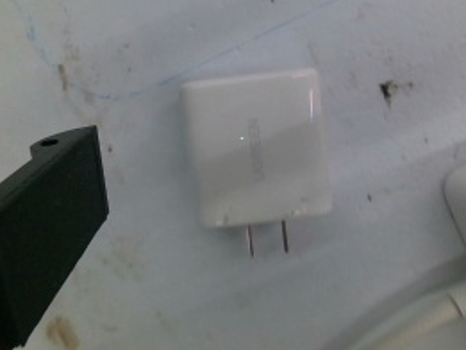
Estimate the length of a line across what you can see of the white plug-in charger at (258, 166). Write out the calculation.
Physical span ≈ 4.8 cm
Edges: (248, 75), (265, 222)
Span in the image = sqrt((265 - 248)^2 + (222 - 75)^2) = 148 px
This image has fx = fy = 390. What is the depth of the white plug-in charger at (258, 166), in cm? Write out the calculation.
Distance from the camera = focal length * physical span / span in the image = 390 * 4.8 / 148 = 12.6 cm
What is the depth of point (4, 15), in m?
0.148
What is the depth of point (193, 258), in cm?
15.6
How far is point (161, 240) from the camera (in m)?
0.156
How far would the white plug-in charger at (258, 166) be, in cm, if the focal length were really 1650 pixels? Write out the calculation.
Distance from the camera = focal length * physical span / span in the image = 1650 * 4.8 / 148 = 53.5 cm
